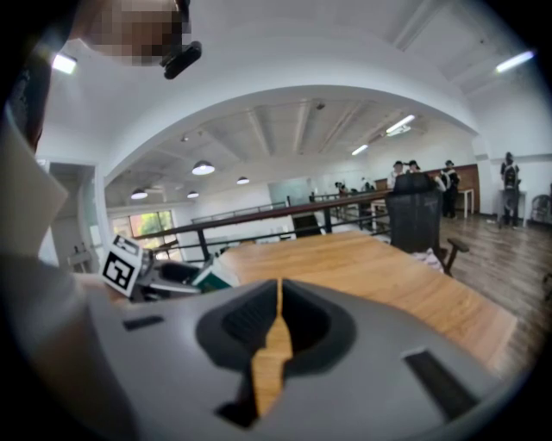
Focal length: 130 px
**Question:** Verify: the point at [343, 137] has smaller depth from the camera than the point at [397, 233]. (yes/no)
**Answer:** no

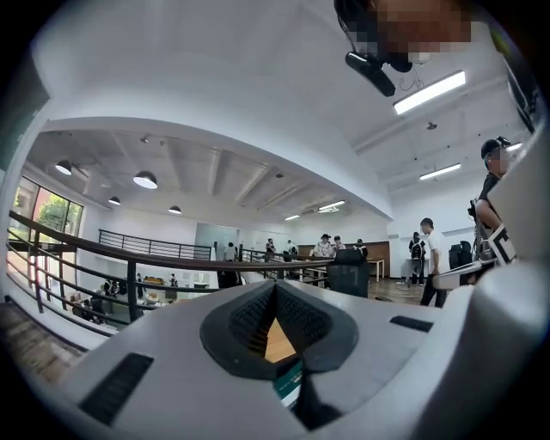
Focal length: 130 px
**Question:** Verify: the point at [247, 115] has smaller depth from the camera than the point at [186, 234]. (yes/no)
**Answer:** yes

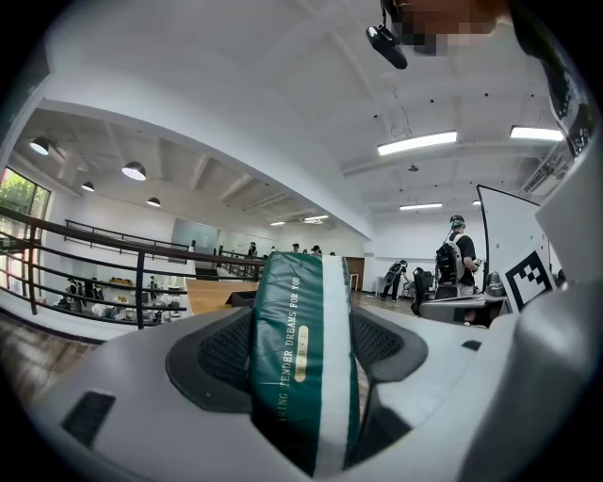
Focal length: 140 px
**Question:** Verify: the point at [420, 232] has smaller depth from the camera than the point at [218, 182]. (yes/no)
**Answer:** yes

